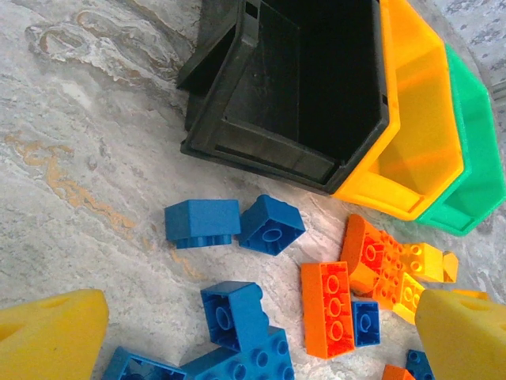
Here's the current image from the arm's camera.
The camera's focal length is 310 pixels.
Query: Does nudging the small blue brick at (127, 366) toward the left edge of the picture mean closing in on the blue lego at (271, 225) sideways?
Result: no
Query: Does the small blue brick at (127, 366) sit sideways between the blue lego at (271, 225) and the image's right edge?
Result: no
